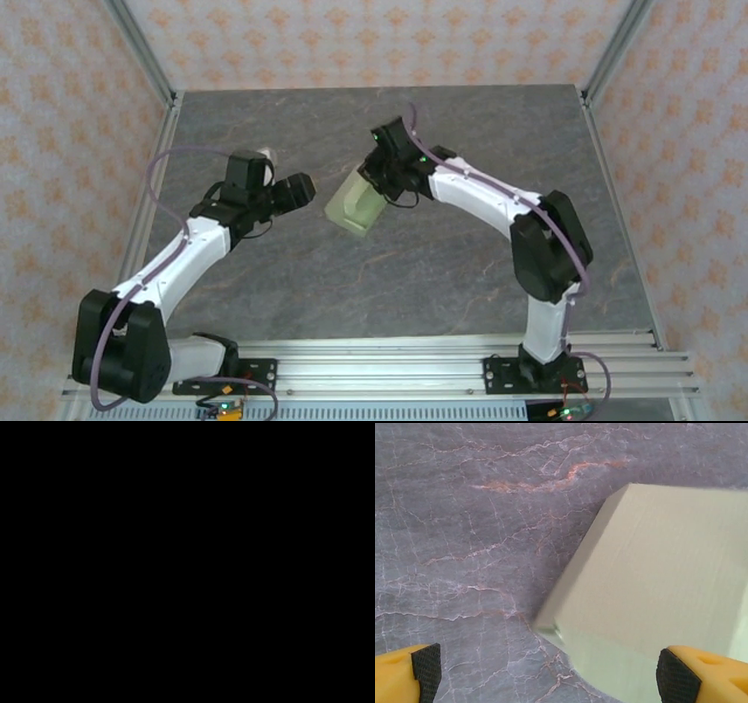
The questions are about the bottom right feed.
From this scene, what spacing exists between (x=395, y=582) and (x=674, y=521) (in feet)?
0.654

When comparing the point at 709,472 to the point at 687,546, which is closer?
the point at 687,546

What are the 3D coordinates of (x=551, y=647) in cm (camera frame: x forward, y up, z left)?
(24.3, -6.8, 0.8)

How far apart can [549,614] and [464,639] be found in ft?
0.208

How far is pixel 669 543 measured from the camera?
206 mm

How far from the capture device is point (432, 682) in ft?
0.289

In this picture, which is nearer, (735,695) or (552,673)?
(735,695)

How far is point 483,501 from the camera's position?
0.229 metres

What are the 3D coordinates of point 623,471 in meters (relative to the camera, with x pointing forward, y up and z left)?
(0.315, 0.099, -0.067)

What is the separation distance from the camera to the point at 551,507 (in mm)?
261

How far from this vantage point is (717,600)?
6.89 inches

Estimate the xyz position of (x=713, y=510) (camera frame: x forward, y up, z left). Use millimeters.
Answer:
(212, 38, -108)

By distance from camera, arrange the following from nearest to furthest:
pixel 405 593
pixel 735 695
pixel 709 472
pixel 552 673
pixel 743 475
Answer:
pixel 735 695 → pixel 405 593 → pixel 552 673 → pixel 709 472 → pixel 743 475

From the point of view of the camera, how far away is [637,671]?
179 mm

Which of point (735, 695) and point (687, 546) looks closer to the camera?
point (735, 695)

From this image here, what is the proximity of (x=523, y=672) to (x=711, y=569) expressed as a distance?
15.1 cm

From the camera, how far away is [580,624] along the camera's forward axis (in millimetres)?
191

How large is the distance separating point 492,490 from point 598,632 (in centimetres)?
13.8

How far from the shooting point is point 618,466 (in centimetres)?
31.2

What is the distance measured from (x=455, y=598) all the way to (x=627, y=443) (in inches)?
9.71

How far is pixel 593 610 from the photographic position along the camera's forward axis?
194 millimetres

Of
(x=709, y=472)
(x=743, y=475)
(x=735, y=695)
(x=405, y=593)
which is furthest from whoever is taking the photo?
(x=743, y=475)

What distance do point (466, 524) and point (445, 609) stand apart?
6.5cm
